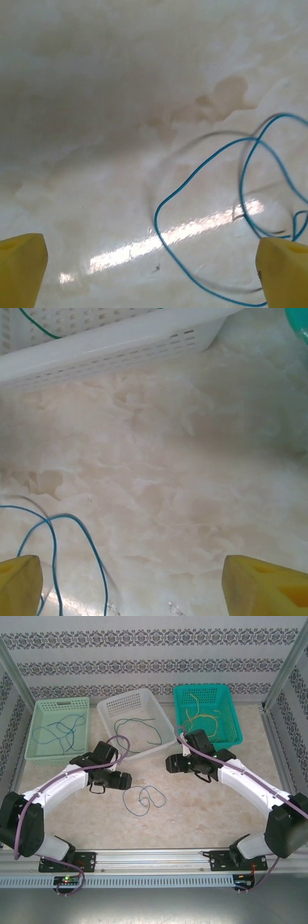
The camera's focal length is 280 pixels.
In the plane normal to the approach direction, the tool must move to align with the white basket at (80, 350) by 0.03 m left and 0.06 m up.
The gripper's remaining advance to be level with the white basket at (80, 350) is 0.10 m.
